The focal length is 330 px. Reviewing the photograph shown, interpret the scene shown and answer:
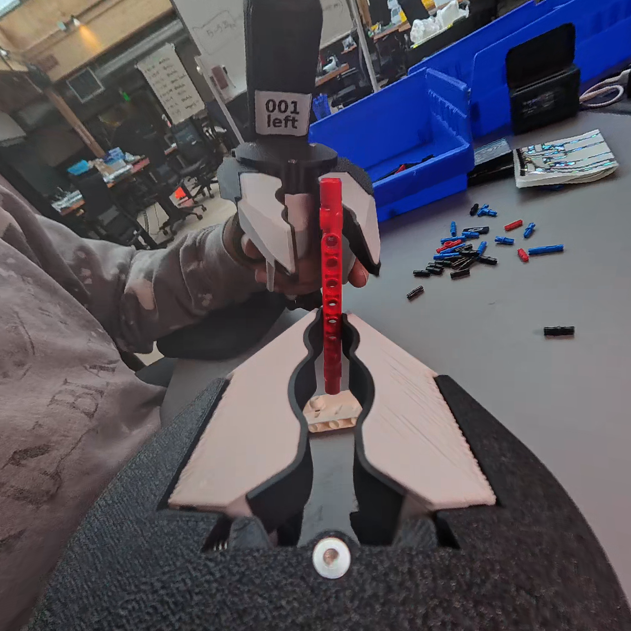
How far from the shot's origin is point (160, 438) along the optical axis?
0.250 ft

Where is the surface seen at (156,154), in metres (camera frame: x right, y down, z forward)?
(-1.868, -1.890, 4.263)

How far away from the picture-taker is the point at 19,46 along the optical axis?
570.5cm

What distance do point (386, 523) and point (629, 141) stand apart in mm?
453

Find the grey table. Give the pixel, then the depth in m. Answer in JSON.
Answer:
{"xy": [538, 420], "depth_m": 0.164}

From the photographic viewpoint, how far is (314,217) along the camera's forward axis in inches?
9.75

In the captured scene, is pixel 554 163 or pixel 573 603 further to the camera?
pixel 554 163

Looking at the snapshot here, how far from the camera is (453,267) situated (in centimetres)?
29.7

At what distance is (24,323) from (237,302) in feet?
0.60

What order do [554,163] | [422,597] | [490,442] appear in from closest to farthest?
[422,597]
[490,442]
[554,163]

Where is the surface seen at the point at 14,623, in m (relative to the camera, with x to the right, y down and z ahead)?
(-0.158, 0.162, 0.169)

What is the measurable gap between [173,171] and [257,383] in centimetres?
513.8

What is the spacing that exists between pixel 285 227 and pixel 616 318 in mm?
203

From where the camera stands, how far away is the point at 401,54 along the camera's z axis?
4914 millimetres

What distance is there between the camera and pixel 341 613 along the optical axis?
4.2 centimetres

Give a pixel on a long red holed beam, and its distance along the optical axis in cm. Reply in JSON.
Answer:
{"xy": [332, 259], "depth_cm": 12.8}

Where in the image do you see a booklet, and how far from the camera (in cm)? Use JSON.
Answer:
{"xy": [563, 157], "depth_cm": 34.2}

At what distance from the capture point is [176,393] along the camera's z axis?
0.34 metres

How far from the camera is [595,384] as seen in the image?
16.5cm
